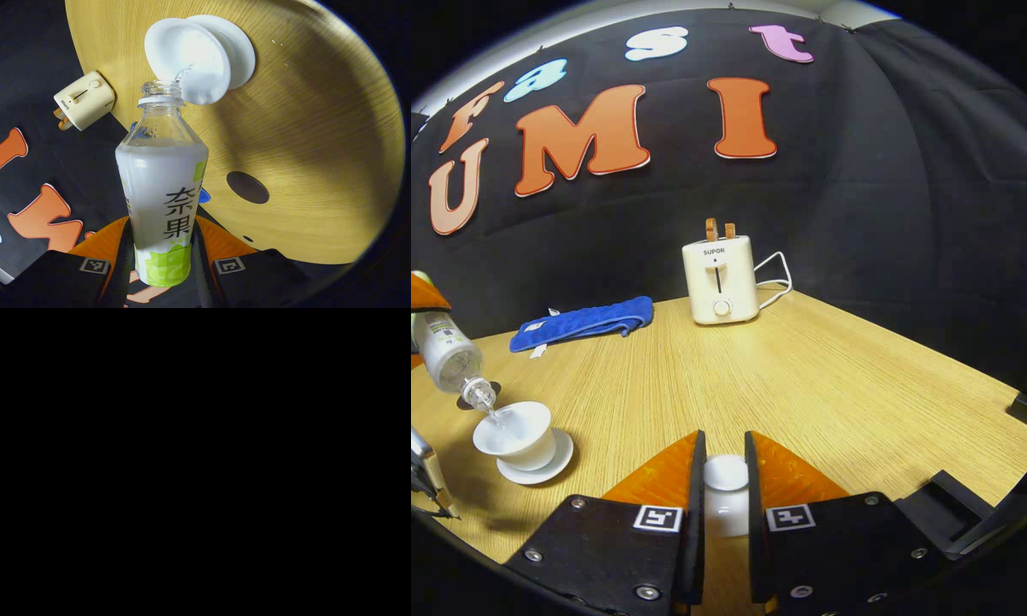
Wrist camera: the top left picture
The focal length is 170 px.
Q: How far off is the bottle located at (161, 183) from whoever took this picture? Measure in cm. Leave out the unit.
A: 8
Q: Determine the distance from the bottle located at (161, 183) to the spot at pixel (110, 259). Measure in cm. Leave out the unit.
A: 6
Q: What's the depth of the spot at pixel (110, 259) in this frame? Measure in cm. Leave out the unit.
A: 6
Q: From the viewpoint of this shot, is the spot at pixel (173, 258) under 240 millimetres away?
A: Yes.
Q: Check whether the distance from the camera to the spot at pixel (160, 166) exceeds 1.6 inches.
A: Yes.
